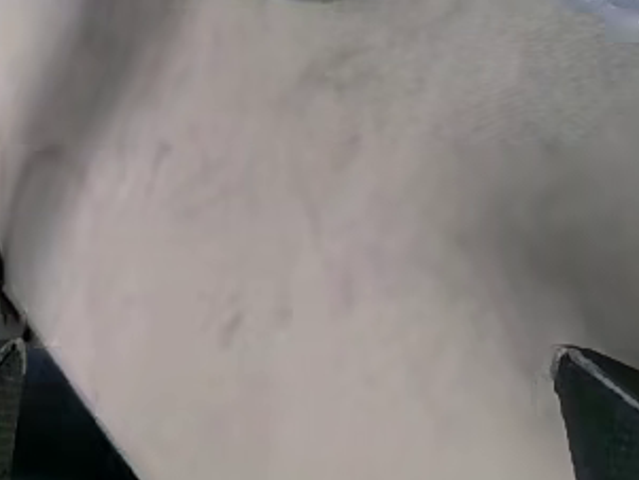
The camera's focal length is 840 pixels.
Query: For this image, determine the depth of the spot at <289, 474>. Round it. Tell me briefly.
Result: Looks like 17 centimeters.
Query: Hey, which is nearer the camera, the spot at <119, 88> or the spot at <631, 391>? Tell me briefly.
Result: Closer: the spot at <631, 391>
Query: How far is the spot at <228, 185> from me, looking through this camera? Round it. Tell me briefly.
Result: Roughly 19 centimeters from the viewpoint.
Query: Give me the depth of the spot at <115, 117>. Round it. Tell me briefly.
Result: Maybe 23 centimeters.
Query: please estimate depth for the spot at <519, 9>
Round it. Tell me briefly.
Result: 13 centimeters or so.
